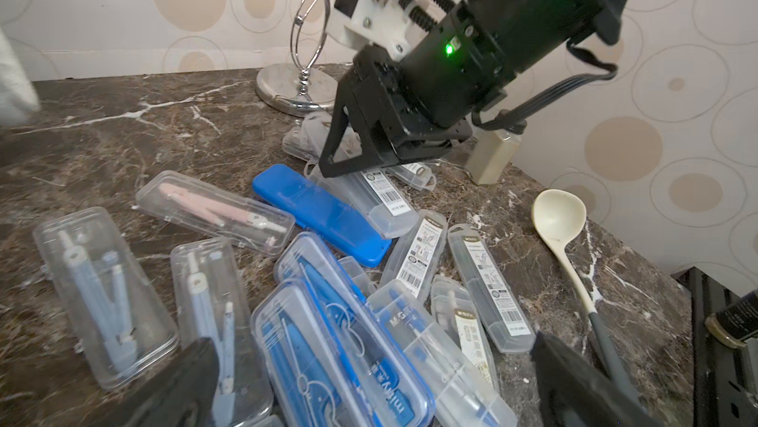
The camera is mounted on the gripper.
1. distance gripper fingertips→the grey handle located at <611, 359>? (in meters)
0.330 m away.
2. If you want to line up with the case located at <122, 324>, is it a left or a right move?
Left, that's it.
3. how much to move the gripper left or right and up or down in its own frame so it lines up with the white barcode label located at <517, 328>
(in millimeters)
The gripper should go 133 mm to the right and 162 mm down.
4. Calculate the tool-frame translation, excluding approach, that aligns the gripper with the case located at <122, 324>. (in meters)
To center the case located at <122, 324> on the tool axis, the gripper moves 0.166 m to the left and 0.088 m down.
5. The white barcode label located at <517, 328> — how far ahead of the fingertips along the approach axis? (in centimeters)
13.9 cm or so.
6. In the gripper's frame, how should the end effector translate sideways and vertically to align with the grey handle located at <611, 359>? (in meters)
Aligning the claw with the grey handle located at <611, 359> in gripper coordinates takes 0.229 m to the right and 0.197 m down.
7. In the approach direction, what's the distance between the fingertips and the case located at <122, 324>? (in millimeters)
About 82 mm along the axis.
